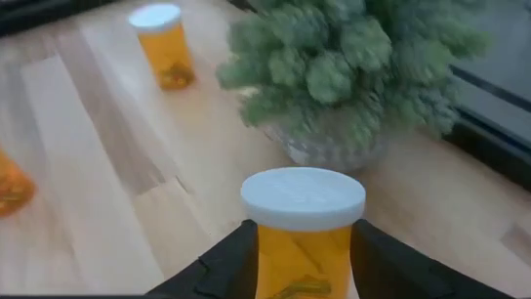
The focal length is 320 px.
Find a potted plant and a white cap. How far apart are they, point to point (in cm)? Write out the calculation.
Potted plant: pixel (352, 67), depth: about 14.0 cm
White cap: pixel (303, 199), depth: about 10.0 cm
Offset in the image plane: about 6.1 cm
Depth offset = 14.0 - 10.0 = 4.0 cm
Distance = sqrt(offset in the image plane^2 + depth offset^2) = sqrt(6.1^2 + 4.0^2) = 7.3 cm
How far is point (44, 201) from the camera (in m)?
0.238
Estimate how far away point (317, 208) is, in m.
0.096
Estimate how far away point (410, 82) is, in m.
0.151
